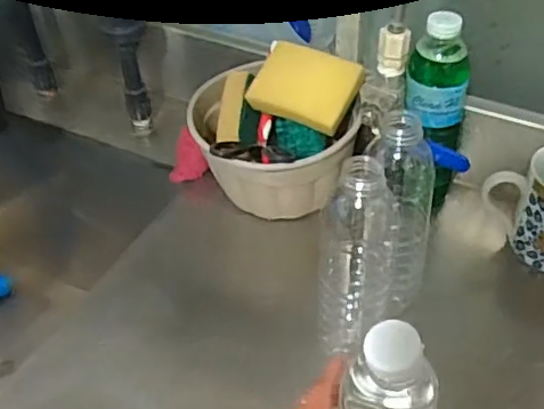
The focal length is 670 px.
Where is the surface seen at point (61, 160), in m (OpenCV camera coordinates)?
(-0.315, -0.066, 1.022)

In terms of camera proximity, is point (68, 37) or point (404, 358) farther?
point (68, 37)

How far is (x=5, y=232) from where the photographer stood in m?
1.14

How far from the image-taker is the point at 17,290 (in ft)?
3.77

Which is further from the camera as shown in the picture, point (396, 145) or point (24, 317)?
point (24, 317)

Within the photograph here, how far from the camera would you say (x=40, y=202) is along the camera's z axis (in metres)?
1.10

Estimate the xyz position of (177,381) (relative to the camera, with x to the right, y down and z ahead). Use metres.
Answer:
(-0.084, 0.157, 0.602)

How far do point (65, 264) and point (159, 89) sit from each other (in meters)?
0.42

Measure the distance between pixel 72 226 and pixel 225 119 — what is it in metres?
0.53

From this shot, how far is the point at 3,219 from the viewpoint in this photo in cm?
113.6

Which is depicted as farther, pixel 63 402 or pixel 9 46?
pixel 9 46

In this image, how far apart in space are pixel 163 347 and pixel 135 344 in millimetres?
26

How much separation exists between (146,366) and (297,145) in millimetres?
264

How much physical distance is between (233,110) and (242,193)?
86mm

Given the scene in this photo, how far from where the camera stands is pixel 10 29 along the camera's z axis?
3.161ft

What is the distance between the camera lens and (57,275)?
115.5 centimetres

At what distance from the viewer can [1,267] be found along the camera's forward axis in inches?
45.84

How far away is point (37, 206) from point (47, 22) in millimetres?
323

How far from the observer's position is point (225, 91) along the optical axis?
27.83 inches

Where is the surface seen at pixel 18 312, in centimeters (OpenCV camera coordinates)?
(-42.8, 18.3, 115.9)

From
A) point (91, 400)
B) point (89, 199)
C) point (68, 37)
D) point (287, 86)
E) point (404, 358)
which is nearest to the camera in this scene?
point (404, 358)

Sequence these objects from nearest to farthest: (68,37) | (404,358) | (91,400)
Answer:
(404,358), (91,400), (68,37)

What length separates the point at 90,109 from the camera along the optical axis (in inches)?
35.98
